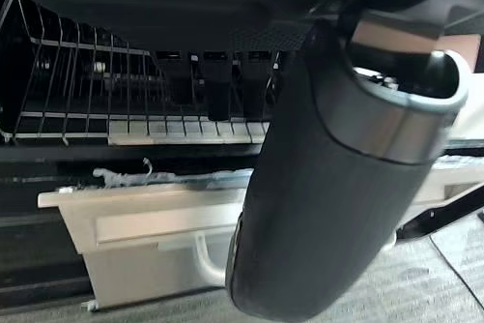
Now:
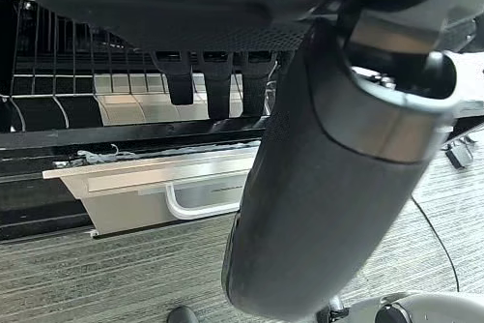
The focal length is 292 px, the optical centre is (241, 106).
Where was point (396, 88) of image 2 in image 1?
on the gripper
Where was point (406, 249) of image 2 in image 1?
out of view
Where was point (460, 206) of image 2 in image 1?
out of view
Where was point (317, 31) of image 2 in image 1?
on the gripper
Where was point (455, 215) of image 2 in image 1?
out of view
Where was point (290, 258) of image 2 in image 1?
on the gripper
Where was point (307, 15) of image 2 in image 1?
on the gripper
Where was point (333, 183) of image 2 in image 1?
on the gripper
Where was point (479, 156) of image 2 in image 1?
out of view
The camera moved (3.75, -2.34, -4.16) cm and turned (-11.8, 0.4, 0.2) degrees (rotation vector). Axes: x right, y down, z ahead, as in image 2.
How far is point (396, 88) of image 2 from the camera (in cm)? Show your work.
Same point in image 1: it moves with the camera, so can't triangulate
Depth by eye ≈ 6.2 cm
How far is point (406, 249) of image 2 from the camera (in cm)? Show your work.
Same point in image 1: out of view, so can't triangulate
Depth by eye ≈ 87.1 cm
